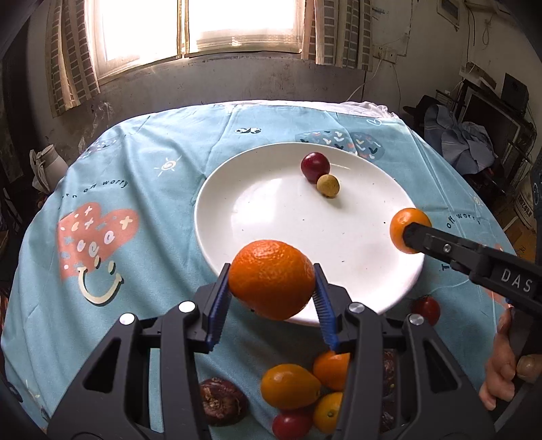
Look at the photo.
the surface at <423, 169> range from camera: 30 centimeters
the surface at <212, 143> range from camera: 35 centimeters
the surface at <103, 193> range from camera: 25 centimeters
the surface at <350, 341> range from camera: 6 centimeters
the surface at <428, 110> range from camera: 73 centimeters
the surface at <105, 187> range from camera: 26 centimeters
